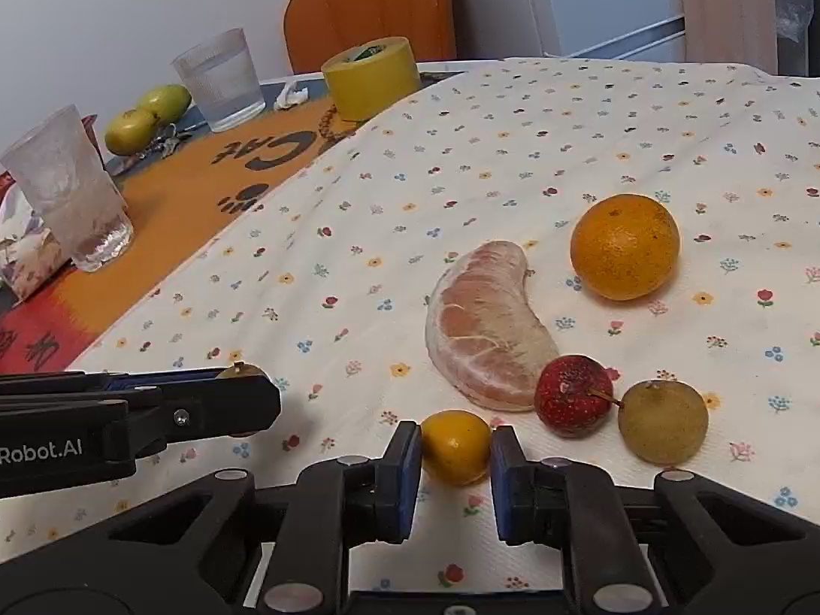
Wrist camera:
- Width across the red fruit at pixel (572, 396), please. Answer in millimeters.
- About 25 mm, judging by the image.
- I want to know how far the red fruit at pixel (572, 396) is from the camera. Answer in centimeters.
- I'd estimate 17.1 cm.
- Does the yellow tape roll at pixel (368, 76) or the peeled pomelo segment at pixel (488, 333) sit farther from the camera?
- That's the yellow tape roll.
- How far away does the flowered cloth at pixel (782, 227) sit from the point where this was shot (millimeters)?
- About 227 mm.
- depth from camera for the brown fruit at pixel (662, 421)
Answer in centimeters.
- The camera is 15.4 cm from the brown fruit at pixel (662, 421).
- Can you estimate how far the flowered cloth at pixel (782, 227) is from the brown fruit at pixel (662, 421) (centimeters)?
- Around 13.4 cm, point to point.
